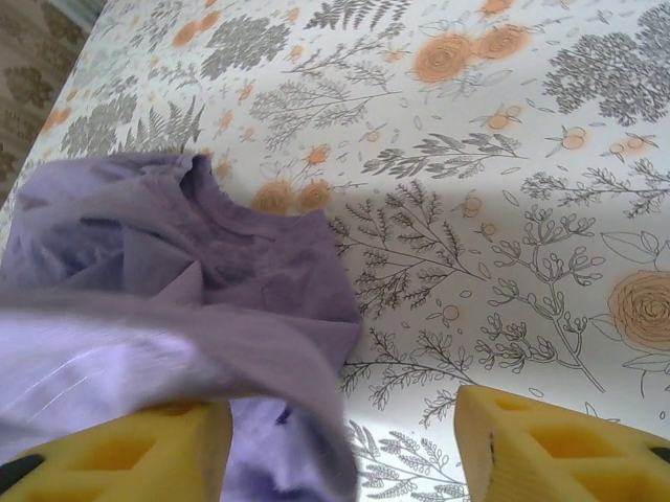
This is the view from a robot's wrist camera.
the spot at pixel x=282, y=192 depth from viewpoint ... 33.2 cm
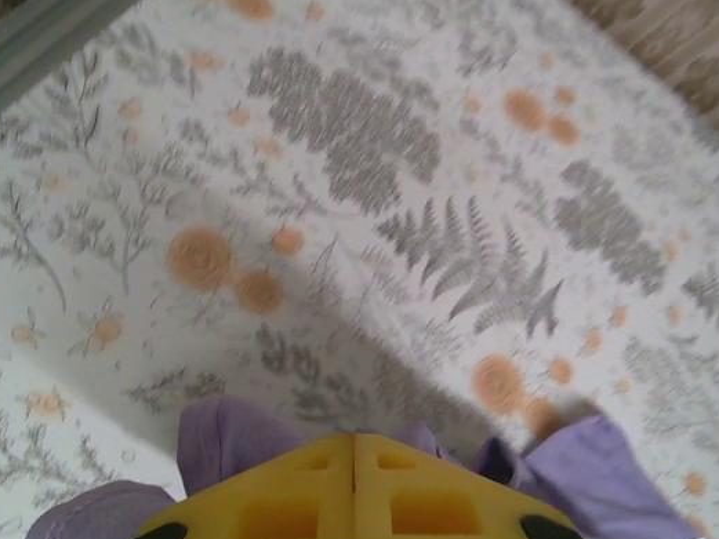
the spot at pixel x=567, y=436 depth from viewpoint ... 36.9 cm
